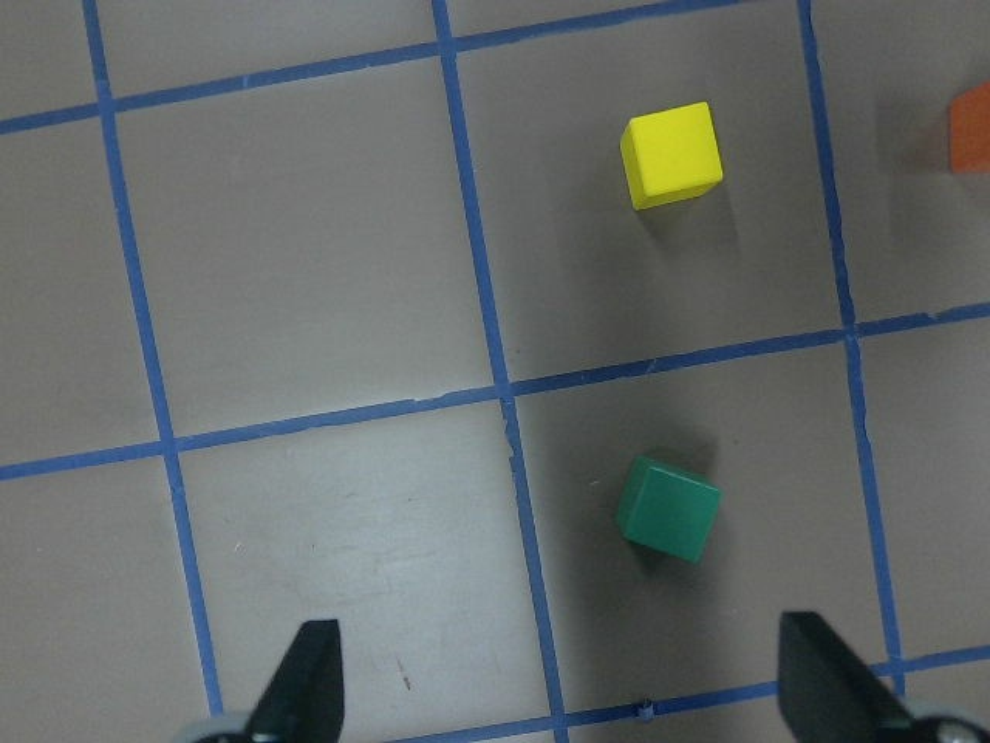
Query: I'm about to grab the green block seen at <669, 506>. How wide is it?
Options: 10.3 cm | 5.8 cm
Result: 5.8 cm
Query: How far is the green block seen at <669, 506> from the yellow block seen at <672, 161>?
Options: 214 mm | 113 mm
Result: 214 mm
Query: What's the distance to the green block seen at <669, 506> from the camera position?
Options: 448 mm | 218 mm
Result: 448 mm
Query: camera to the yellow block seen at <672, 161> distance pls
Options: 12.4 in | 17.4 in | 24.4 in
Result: 17.4 in
